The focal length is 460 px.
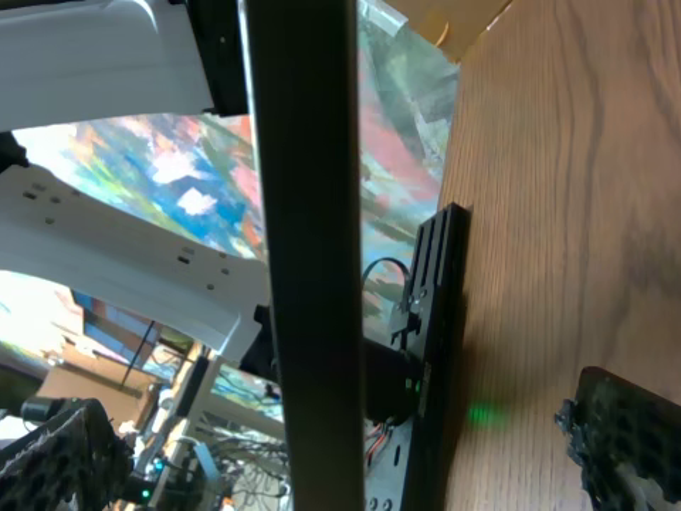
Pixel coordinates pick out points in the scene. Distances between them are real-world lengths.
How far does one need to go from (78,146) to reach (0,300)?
2132mm

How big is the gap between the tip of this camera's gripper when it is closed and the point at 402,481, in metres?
0.275

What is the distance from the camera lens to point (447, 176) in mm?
565

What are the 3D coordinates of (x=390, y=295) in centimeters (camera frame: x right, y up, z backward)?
(13.7, -11.1, -127.7)

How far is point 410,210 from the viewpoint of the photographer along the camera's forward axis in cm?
107.1

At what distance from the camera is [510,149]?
465mm

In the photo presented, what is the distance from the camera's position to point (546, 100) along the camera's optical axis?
0.445m

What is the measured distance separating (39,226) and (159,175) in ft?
3.302

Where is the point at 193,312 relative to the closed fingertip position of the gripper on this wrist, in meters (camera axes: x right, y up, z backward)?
(-0.095, -0.004, -0.210)

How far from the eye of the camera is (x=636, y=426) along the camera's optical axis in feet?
0.247

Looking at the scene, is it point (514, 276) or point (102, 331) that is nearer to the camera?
point (514, 276)

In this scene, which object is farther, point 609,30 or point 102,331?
point 102,331

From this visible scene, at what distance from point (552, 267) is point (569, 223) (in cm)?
3.5

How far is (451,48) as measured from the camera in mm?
721

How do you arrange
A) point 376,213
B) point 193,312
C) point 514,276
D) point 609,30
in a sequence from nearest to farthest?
1. point 193,312
2. point 514,276
3. point 609,30
4. point 376,213

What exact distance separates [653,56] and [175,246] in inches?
14.78

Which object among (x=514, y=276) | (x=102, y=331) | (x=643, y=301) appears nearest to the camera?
(x=643, y=301)

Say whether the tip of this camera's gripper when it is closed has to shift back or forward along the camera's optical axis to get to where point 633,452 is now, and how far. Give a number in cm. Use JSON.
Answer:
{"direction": "back", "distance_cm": 2.3}

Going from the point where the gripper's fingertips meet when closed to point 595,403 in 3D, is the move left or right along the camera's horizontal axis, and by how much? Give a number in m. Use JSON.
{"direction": "right", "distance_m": 0.050}

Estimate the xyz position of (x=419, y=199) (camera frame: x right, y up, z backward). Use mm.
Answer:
(174, 125, -1031)

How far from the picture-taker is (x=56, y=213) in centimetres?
28.2

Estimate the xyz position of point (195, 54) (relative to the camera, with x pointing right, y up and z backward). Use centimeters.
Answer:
(-6.5, 8.9, -20.1)

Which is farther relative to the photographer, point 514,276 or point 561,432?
point 514,276

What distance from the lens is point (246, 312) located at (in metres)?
0.313

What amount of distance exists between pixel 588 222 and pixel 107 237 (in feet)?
1.071

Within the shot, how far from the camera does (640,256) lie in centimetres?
27.7

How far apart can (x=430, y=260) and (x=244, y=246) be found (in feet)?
3.285
